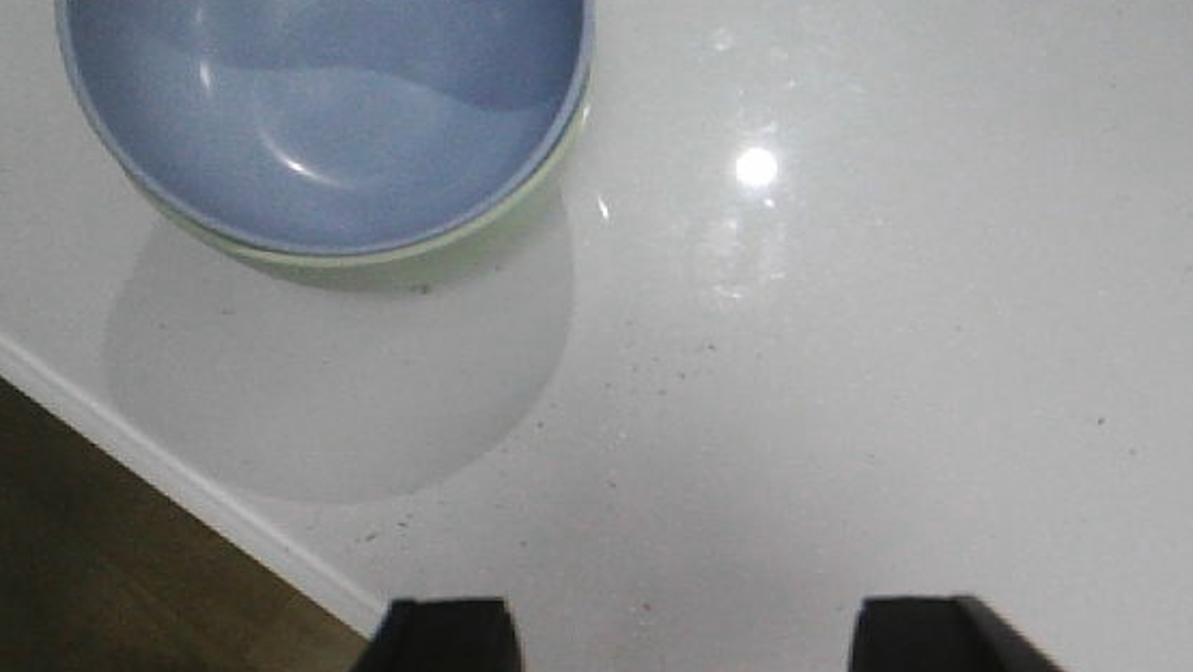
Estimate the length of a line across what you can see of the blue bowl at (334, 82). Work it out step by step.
Physical span ≈ 12.9 cm
Edges: (72, 82), (584, 82)
Span in the image = 584 - 72 = 512 px
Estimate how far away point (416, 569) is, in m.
0.30
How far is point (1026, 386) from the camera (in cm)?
32.5
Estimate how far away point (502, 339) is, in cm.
32.7
